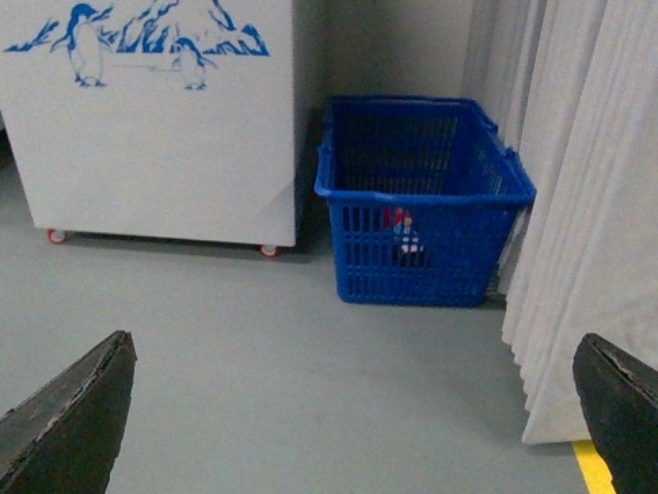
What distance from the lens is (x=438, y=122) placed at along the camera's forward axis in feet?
3.67

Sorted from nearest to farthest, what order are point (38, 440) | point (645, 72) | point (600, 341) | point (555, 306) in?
point (38, 440) → point (600, 341) → point (645, 72) → point (555, 306)

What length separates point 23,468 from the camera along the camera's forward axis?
6.7 cm

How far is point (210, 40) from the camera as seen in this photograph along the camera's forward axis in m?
0.83

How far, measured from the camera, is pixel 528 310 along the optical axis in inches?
30.23

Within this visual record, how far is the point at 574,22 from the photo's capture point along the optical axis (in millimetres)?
650

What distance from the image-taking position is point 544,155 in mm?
765

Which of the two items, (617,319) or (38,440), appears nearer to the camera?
(38,440)

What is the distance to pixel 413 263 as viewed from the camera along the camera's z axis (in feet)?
3.03

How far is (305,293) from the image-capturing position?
3.214ft

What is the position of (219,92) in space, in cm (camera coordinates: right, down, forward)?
(-18.2, -25.5, 87.9)

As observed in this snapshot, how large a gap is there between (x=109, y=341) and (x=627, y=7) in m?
0.59

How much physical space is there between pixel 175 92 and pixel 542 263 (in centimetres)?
62.3

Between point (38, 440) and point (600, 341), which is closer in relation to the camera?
point (38, 440)

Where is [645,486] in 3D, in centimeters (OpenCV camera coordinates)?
(4.6, 3.5, 8.1)

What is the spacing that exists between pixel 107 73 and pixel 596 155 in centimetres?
73.8

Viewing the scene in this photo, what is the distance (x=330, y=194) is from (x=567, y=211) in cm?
34.6

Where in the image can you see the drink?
[396, 223]
